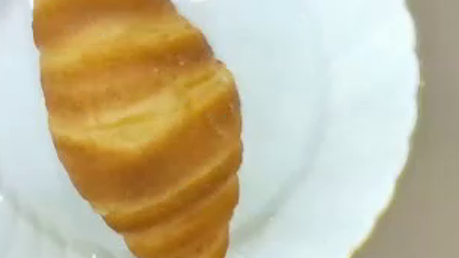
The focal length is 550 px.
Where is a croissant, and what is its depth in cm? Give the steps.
Location: (139, 92)
Opposite edges: (51, 130), (237, 98)
Apparent size = √((237 - 51)² + (130 - 98)²) = 189 px
Physical size ≈ 6.7 cm
Distance = focal length · physical size / apparent size = 550 · 6.7 / 189 = 19.5 cm
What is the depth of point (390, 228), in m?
0.252
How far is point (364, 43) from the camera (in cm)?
21.1
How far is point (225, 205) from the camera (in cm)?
21.0
